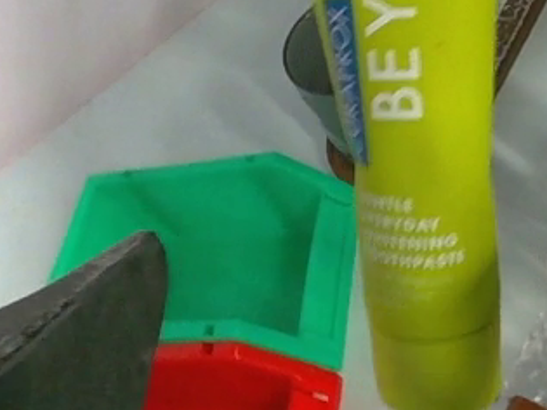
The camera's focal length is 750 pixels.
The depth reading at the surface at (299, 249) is 51.2 cm.
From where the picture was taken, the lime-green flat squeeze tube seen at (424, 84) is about 13.3 cm away.
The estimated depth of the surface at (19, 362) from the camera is 9.1 cm.
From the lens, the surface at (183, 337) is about 41.6 cm away.
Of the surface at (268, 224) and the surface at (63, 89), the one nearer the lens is the surface at (268, 224).
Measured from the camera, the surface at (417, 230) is 14.6 cm away.
